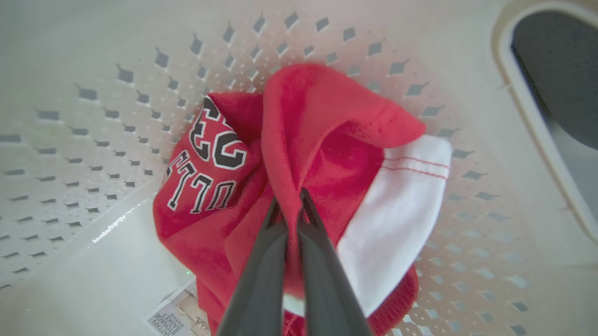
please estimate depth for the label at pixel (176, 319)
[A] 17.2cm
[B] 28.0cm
A
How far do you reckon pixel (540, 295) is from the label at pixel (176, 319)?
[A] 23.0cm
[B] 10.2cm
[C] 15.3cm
A
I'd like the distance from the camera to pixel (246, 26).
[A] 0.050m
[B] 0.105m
B
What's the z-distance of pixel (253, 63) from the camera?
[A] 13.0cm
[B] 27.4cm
A
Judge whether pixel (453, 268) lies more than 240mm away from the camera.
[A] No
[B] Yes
A
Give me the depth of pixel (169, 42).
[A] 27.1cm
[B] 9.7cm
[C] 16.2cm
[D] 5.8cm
B
